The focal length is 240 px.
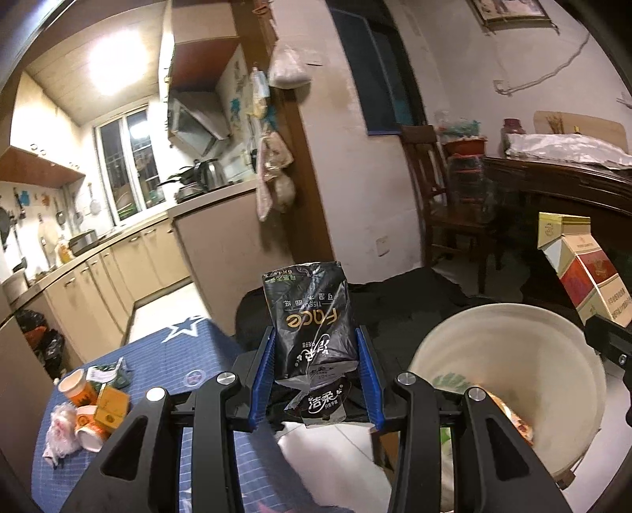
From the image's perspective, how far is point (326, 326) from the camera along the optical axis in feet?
0.37

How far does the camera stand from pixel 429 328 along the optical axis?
0.75 meters

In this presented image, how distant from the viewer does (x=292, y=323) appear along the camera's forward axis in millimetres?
114

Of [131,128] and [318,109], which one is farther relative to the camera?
[131,128]

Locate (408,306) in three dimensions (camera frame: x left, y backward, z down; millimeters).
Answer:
(-378, -930, 156)

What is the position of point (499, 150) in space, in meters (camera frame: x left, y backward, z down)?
(-1.230, -1.125, -0.781)

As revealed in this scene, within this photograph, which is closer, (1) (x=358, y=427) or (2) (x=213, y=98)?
(1) (x=358, y=427)

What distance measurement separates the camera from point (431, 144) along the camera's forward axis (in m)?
1.26

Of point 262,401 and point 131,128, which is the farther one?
point 131,128

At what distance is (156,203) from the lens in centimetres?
244.5

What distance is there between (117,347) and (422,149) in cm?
241.0

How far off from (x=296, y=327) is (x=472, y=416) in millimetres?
85

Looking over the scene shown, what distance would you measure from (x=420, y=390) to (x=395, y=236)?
50.07 inches

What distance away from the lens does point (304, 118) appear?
82.6 centimetres

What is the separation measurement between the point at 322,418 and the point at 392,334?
0.76 meters

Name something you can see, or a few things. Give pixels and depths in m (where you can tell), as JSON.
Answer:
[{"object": "window", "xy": [130, 166]}, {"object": "kettle", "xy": [209, 174], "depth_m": 1.236}, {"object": "range hood", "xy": [194, 122], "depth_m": 1.396}]

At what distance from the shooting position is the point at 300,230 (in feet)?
3.56

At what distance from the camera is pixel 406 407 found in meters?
0.07
